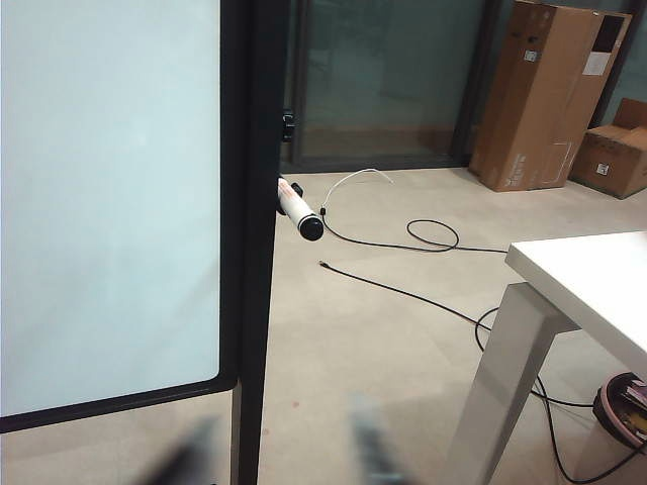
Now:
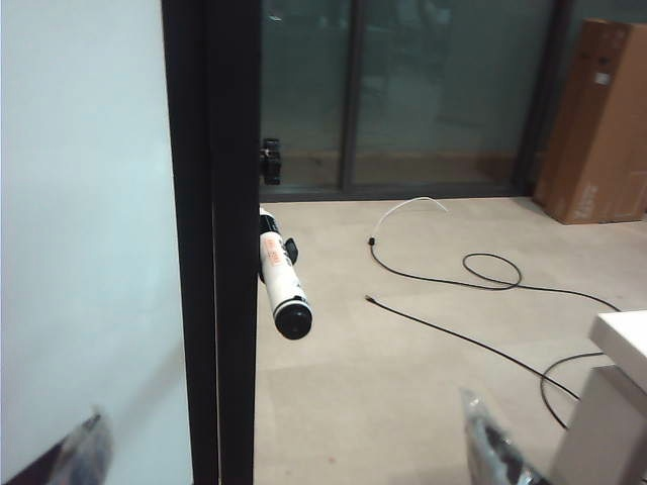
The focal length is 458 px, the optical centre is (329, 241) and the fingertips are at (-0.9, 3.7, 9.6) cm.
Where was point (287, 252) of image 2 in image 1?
[295, 191]
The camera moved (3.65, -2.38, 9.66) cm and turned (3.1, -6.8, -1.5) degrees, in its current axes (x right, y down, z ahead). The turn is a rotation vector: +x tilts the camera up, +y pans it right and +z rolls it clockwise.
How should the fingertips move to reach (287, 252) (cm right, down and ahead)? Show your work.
In image 1: (295, 191)
Lens distortion: small
With the camera's turn undone = (295, 191) rotated by (-3.1, 6.8, 1.5) degrees = (350, 216)
Parallax in x = 350 - 287 = 63 px
Pixels from centre = 350 - 329 = 21 px
Depth = (focal length * move right - pixels from centre * move ahead) / parallax = (458 * 3.65 - 21 * 9.66) / 63 = (1671.7 - 202.86) / 63 = 1468.84 / 63 = 23.3 cm
Right of the camera = (x - centre x) * depth / focal length = (287 - 329) * 23.3 / 458 = -2.1 cm
Down from the camera = (y - centre y) * depth / focal length = (252 - 241) * 23.3 / 458 = 0.6 cm
From the fingertips = (right, down, depth) - fingertips = (-2.1, 0.6, 23.3) - (-0.9, 3.7, 9.6) = (-1.2, -3.1, 13.7) cm
Between the fingers? no
